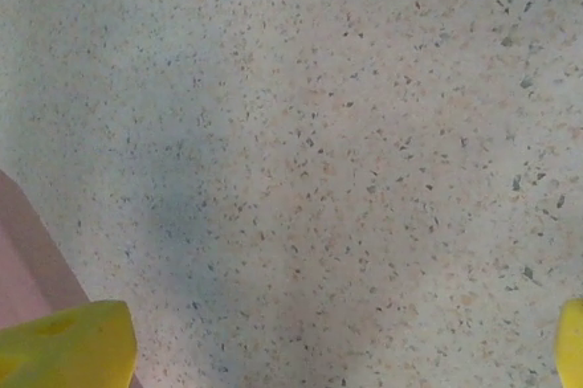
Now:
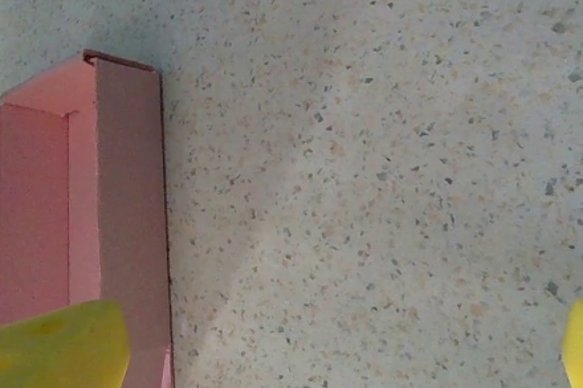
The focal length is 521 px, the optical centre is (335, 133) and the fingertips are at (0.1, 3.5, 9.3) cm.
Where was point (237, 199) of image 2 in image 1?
[246, 223]
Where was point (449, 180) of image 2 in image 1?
[430, 187]
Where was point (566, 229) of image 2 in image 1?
[534, 219]
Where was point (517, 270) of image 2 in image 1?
[497, 260]
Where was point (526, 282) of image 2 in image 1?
[506, 270]
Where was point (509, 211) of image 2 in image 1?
[484, 208]
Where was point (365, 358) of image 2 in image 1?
[375, 355]
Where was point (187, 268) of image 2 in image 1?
[208, 291]
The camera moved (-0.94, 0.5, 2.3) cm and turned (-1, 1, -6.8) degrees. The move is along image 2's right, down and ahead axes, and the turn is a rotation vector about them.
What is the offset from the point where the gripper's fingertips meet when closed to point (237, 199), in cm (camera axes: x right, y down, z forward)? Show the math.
In image 1: (246, 223)
Lens distortion: small
Without the rotation = (246, 223) rotated by (1, -1, 6.8) degrees = (227, 202)
Parallax in x = 227 − 237 = -10 px
Pixels from centre = 227 − 335 = -108 px
Depth = (focal length × move right − pixels from centre × move ahead) / parallax = (521 × (-0.94) − (-108) × 2.3) / (-10) = (-489.74 − (-248.4)) / (-10) = -241.34 / (-10) = 24.1 cm
Right of the camera = (x − centre x) × depth / focal length = (237 − 335) × 24.1 / 521 = -4.5 cm
Down from the camera = (y − centre y) × depth / focal length = (199 − 133) × 24.1 / 521 = 3.1 cm
From the fingertips = (right, down, depth) − fingertips = (-4.5, 3.1, 24.1) − (0.1, 3.5, 9.3) = (-4.6, -0.4, 14.8) cm
Would closing now pinch that exact spot? no
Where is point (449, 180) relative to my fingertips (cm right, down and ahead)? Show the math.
In image 1: (430, 187)
Lens distortion: small
Without the rotation = (430, 187) rotated by (1, -1, 6.8) degrees = (414, 188)
Parallax in x = 414 − 449 = -35 px
Pixels from centre = 414 − 335 = 79 px
Depth = (focal length × move right − pixels from centre × move ahead) / parallax = (521 × (-0.94) − 79 × 2.3) / (-35) = (-489.74 − 181.7) / (-35) = -671.44 / (-35) = 19.2 cm
Right of the camera = (x − centre x) × depth / focal length = (449 − 335) × 19.2 / 521 = 4.2 cm
Down from the camera = (y − centre y) × depth / focal length = (180 − 133) × 19.2 / 521 = 1.7 cm
From the fingertips = (right, down, depth) − fingertips = (4.2, 1.7, 19.2) − (0.1, 3.5, 9.3) = (4.1, -1.8, 9.9) cm
Would closing now pinch that exact spot? no
